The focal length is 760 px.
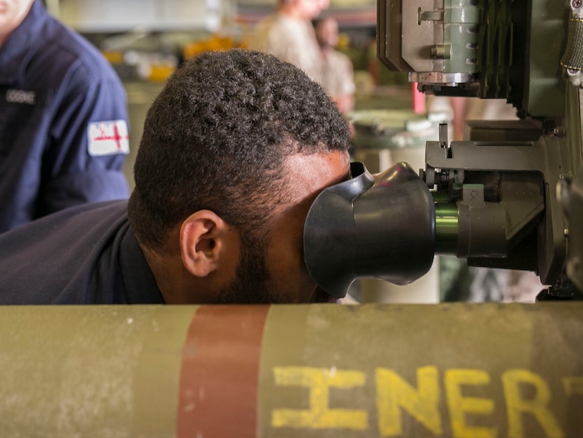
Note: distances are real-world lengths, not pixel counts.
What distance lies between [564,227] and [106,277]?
619mm

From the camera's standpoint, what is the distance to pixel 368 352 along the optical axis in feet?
2.20

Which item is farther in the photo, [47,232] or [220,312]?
[47,232]

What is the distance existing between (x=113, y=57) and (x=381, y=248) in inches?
230

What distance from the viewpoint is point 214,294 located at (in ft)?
3.33

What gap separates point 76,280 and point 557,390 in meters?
0.69

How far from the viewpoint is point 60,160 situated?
1.66 m

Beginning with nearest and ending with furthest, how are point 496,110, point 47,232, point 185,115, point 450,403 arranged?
point 450,403, point 185,115, point 47,232, point 496,110

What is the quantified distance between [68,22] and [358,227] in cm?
966

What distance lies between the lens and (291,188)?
3.19 ft

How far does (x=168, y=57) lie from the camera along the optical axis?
7.33m

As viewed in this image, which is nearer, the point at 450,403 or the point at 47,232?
the point at 450,403

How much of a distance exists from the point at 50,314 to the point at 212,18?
31.3ft

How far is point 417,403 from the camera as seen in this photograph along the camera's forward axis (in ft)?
2.11

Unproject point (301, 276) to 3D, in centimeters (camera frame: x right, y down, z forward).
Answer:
(1, 7, 95)

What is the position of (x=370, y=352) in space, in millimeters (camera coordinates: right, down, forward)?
(70, 118, 669)

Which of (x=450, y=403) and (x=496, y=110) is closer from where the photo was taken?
(x=450, y=403)

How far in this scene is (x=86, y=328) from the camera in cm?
72

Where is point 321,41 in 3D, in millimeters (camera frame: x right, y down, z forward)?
(214, -1263, 5435)

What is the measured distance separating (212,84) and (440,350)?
516mm

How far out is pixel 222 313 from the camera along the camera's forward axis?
2.40 ft

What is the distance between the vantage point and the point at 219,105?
99 cm

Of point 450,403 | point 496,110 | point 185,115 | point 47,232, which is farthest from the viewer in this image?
point 496,110
